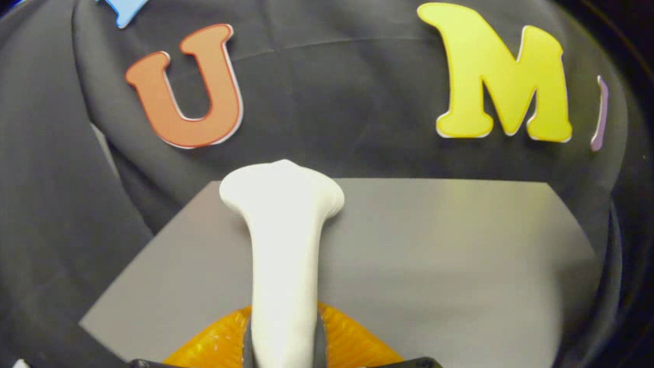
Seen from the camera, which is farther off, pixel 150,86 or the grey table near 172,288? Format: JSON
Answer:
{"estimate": "pixel 150,86"}
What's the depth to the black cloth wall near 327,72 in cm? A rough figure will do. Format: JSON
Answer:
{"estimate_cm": 38}
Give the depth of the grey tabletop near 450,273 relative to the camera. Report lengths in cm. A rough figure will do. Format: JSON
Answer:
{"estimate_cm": 14}
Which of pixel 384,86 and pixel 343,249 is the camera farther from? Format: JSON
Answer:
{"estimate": "pixel 384,86"}
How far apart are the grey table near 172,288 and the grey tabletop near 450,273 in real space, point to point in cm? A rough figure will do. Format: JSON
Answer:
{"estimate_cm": 19}
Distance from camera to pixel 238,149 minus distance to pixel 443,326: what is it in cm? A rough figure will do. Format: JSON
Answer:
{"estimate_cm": 37}
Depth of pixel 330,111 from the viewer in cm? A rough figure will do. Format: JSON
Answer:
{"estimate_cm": 42}
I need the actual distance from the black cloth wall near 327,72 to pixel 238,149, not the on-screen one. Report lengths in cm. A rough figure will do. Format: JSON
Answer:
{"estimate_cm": 24}
